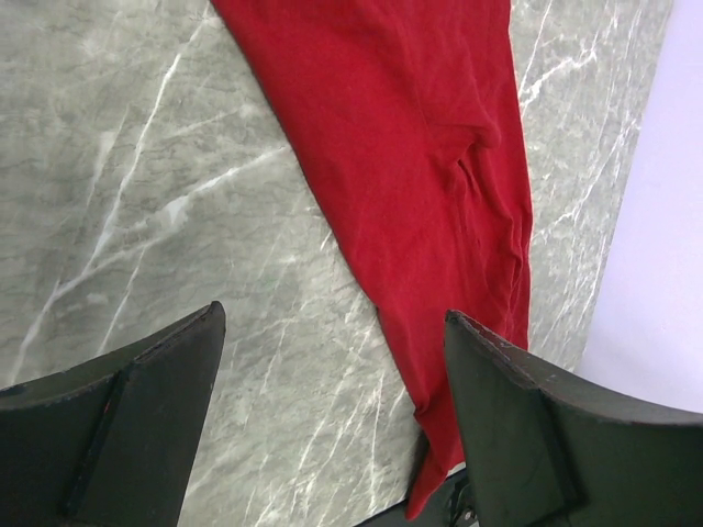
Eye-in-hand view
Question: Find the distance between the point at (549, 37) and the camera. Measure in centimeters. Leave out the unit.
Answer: 42.8

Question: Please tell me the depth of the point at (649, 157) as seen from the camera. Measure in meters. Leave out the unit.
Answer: 0.684

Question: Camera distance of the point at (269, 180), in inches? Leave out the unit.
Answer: 9.9

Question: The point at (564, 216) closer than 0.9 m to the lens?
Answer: yes

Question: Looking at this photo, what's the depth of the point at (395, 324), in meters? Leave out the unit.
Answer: 0.340

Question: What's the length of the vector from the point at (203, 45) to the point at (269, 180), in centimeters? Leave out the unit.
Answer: 7.6

